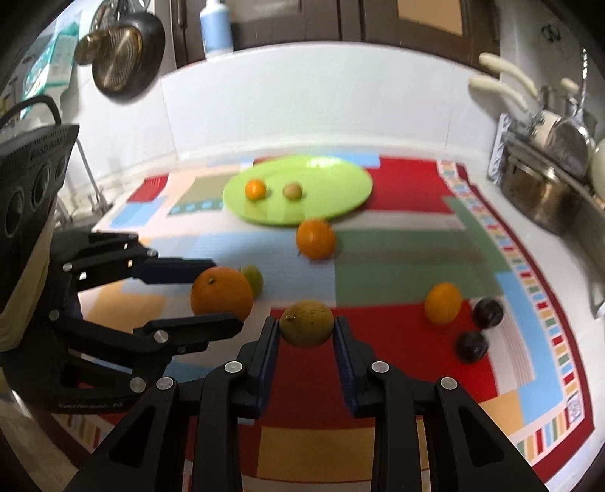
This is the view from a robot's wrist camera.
Give me the depth of pixel (285, 393). Answer in a sentence.
The camera is 5.5 in from pixel (285, 393).
Point to a yellow-green fruit, then give the depth in inches. It may not be in the frame, in which case answer "missing".
(307, 323), 4.1 in
